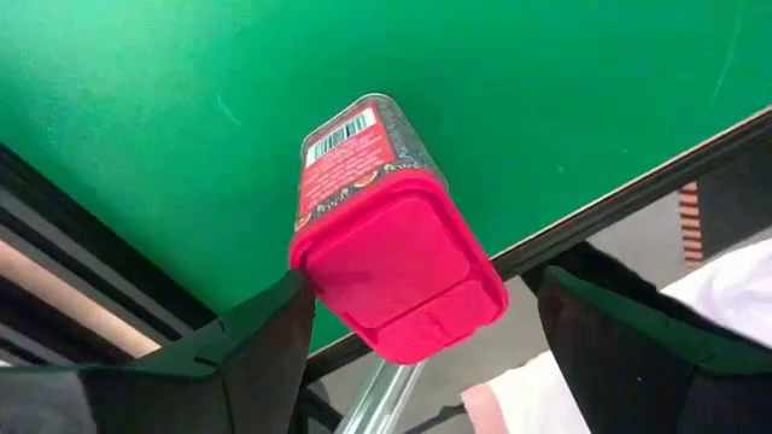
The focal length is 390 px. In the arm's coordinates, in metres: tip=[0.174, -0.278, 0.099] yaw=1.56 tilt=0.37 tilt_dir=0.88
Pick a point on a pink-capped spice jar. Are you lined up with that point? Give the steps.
Pink-capped spice jar: pixel (390, 253)
Going straight down, the gripper lands at: (424, 287)
Error right in the picture ≈ -0.009 m
Error up in the picture ≈ 0.012 m
Picture right, in the arm's axes = (cos(yaw), sin(yaw)) = (cos(1.56), sin(1.56)) = (0.011, 1.000)
Picture up, in the arm's axes = (-sin(yaw), cos(yaw)) = (-1.000, 0.011)
Move = error right × picture right + error up × picture up = -0.009 × (0.011, 1.000) + 0.012 × (-1.000, 0.011) = (-0.012, -0.009) m
New position = tip + move = (0.174, -0.278) + (-0.012, -0.009) = (0.162, -0.287) m
Length of the move = √((-0.012)² + (-0.009)²) = 0.015 m
Lined up (within 0.02 m)? 0.015 < 0.02, so yes
